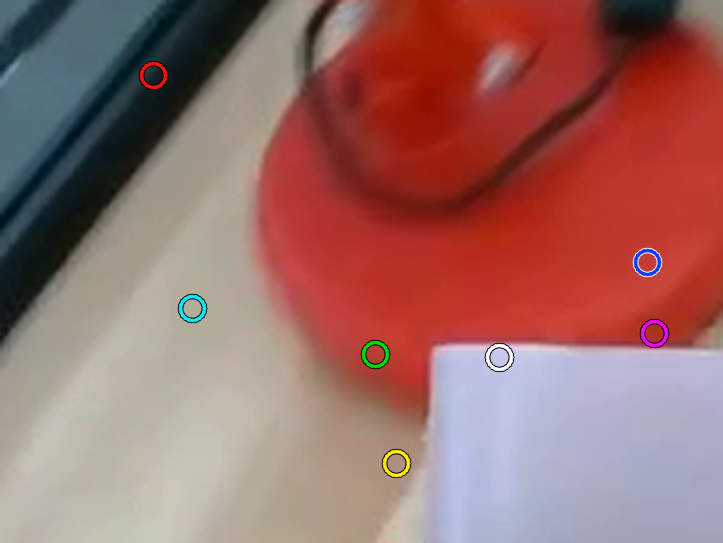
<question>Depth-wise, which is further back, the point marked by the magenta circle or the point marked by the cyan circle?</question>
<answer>The point marked by the cyan circle.</answer>
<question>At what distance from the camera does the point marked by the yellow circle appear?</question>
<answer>About 0.294 m.</answer>
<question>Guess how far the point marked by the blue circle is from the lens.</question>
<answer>About 0.285 m.</answer>
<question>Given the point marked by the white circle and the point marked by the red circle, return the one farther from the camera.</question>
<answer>The point marked by the red circle.</answer>
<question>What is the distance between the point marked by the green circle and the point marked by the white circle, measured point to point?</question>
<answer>About 0.215 m.</answer>
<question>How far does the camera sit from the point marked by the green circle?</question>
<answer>About 0.298 m.</answer>
